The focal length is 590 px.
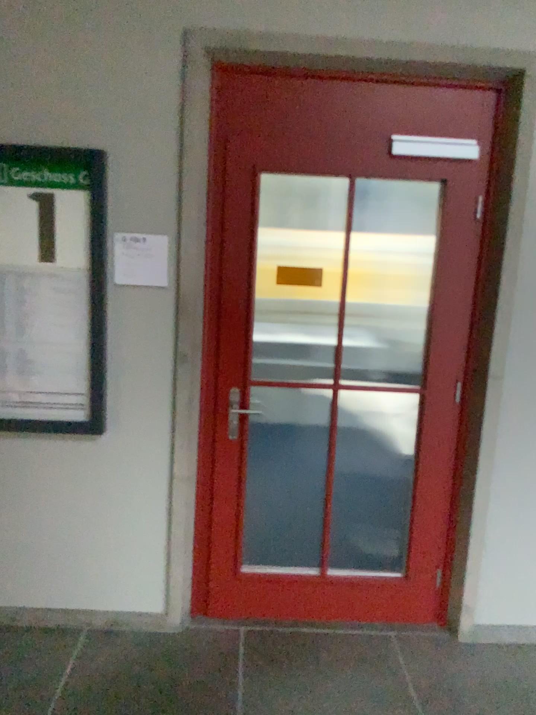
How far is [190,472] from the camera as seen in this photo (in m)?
2.53

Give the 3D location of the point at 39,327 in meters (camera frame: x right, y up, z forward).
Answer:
(-0.92, 0.09, 2.39)

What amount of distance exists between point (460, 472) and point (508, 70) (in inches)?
64.9

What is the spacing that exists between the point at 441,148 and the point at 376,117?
0.29m

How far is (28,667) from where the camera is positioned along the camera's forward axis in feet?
7.52

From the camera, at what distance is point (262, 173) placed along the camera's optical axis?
237 centimetres

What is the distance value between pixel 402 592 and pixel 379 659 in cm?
33

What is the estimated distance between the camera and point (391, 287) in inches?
96.0

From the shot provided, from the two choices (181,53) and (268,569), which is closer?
(181,53)

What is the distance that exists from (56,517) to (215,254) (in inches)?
51.5

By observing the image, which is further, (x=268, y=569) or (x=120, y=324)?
(x=268, y=569)

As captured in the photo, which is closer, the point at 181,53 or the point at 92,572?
the point at 181,53

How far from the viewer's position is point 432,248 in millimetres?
2430

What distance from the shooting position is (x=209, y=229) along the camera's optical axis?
94.1 inches

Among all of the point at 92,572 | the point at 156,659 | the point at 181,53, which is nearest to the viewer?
the point at 181,53

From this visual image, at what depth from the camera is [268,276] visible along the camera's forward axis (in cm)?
244

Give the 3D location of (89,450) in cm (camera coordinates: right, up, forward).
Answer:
(-75, -42, 248)

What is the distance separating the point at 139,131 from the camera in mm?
2273

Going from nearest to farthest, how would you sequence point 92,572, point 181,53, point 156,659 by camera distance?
point 181,53 → point 156,659 → point 92,572

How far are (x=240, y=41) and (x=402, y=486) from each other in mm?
1931

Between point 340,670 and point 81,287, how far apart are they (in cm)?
186

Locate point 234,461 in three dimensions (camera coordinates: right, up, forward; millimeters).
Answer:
(-141, -482, 2559)

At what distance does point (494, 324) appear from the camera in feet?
7.99
